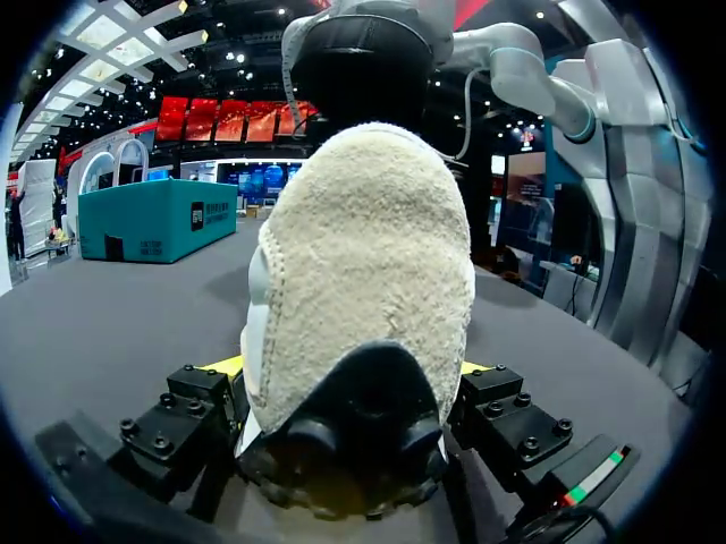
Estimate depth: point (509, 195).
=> I'd estimate 353.6 centimetres.
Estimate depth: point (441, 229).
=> I'd estimate 6.1 centimetres.
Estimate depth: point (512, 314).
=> I'd estimate 24.8 centimetres.
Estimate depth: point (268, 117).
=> I'd estimate 498.1 centimetres.
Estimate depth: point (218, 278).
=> I'd estimate 28.2 centimetres.
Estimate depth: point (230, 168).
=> I'd estimate 525.5 centimetres.
